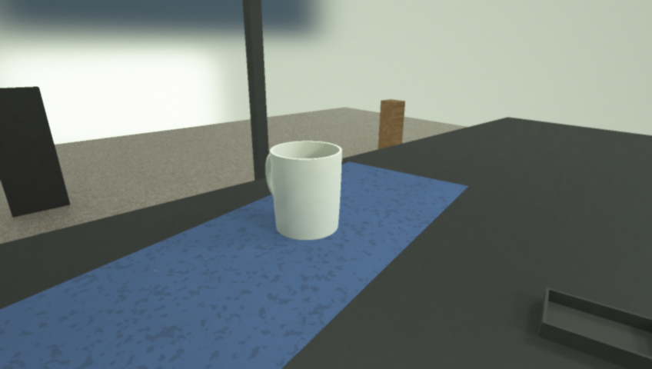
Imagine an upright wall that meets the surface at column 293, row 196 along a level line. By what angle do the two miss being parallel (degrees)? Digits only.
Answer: 2
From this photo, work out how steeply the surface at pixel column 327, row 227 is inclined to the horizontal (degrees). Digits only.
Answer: 87
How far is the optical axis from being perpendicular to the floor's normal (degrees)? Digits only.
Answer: 20
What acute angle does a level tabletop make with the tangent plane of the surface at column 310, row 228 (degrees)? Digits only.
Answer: 87
